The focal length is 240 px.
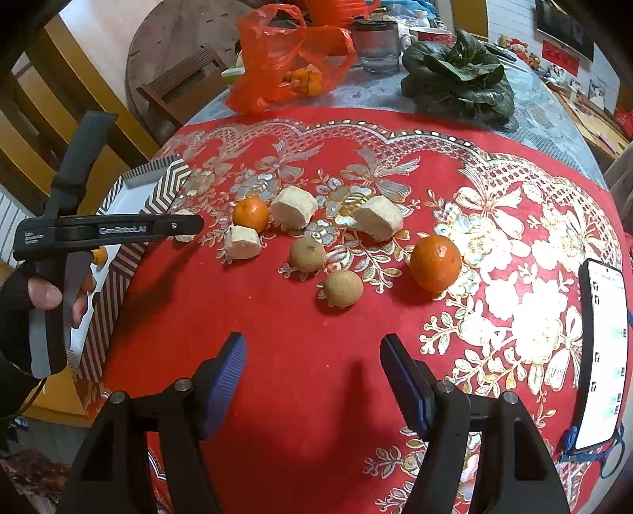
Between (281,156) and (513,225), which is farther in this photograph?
(281,156)

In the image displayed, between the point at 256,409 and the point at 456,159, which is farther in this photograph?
the point at 456,159

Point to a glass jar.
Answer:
(378, 46)

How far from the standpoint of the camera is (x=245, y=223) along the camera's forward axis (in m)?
0.192

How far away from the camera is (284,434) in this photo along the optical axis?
135 mm

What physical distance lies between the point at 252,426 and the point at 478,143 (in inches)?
13.35

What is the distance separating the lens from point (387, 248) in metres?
0.172

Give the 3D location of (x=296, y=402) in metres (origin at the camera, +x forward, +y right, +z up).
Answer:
(0.143, -0.010, -0.085)

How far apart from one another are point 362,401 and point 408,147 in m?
0.232

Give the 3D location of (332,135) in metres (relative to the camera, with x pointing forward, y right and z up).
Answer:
(0.249, 0.024, 0.160)

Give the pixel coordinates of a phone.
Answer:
(603, 356)

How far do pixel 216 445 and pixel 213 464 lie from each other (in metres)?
0.020

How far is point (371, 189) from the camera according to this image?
19.9cm

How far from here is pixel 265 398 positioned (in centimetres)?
14.9

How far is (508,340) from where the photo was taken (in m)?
0.118

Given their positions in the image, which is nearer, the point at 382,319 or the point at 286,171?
the point at 382,319

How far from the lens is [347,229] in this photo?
188 millimetres

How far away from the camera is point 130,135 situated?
604 mm

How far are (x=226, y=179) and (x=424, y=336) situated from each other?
265 mm
